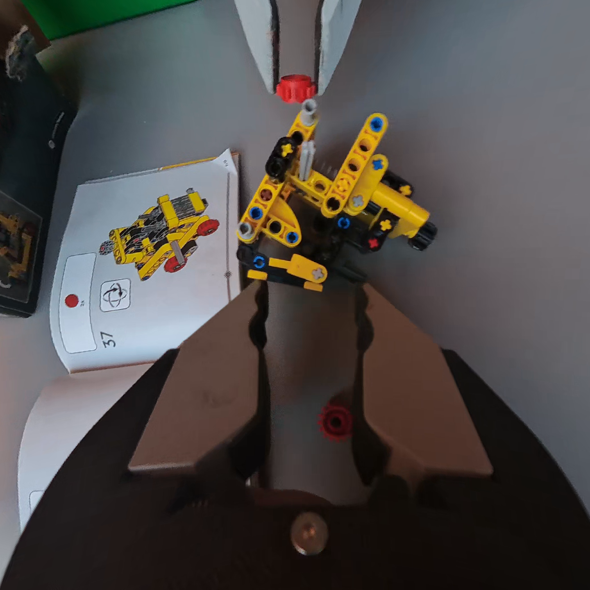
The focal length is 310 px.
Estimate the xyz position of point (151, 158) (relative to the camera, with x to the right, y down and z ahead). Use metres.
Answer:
(-0.088, -0.084, 0.207)

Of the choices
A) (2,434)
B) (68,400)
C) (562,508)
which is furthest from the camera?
(2,434)

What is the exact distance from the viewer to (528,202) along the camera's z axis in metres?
0.156

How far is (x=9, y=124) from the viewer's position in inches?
7.26

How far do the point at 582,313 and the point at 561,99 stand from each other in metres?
0.119

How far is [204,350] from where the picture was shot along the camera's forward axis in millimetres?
93

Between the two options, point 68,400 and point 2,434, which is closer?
point 68,400

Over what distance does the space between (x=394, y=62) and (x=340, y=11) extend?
8.3 cm

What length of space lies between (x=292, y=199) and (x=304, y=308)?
0.062 meters

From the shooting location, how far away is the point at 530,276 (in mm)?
146

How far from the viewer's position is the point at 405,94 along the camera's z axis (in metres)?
0.187

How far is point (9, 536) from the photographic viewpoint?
156mm

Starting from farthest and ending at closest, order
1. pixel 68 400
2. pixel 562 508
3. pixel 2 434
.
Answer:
pixel 2 434 → pixel 68 400 → pixel 562 508

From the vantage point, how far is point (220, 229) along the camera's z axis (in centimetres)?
17.2

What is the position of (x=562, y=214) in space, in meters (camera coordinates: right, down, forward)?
(0.134, -0.040, 0.151)

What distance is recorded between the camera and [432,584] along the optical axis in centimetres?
4.1

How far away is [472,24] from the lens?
19.2cm

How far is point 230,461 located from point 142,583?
2.4cm

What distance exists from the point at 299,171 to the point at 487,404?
10.7 centimetres

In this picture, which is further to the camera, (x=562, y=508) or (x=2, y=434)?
(x=2, y=434)

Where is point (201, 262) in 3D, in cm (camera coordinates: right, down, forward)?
(-4.7, -1.6, 16.6)

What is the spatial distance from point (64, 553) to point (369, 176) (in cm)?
14.0
